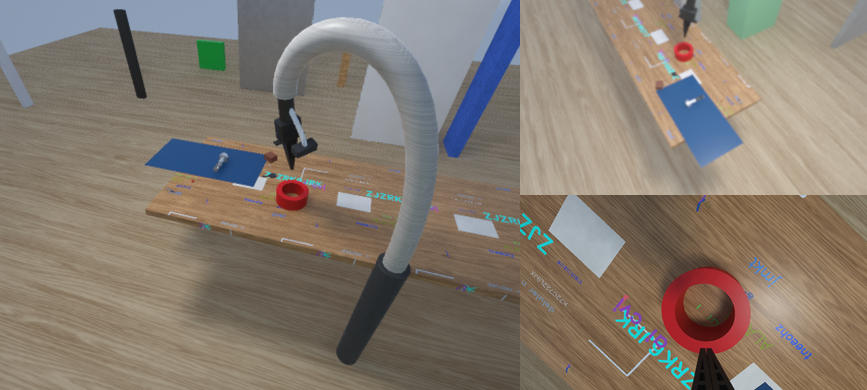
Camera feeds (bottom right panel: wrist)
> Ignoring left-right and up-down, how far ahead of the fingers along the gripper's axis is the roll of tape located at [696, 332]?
0.115 metres.
